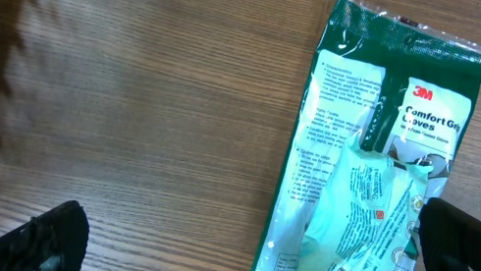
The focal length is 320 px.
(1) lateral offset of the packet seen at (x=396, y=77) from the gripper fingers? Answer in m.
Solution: right by 0.109
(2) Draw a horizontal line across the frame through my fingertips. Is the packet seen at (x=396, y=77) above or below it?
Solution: above
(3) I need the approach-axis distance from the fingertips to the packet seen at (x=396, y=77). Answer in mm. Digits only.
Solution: 157
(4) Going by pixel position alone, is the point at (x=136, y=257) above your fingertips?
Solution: no
